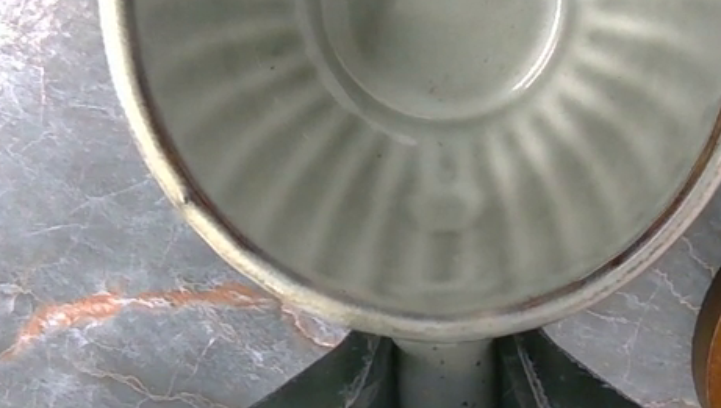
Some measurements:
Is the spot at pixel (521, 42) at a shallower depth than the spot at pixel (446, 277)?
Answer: no
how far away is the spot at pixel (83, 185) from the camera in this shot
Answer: about 18.8 cm
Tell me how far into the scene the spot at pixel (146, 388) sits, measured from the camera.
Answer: about 20.7 cm
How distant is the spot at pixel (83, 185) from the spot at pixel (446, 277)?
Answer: about 12.0 cm
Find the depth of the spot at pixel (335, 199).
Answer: about 11.4 cm
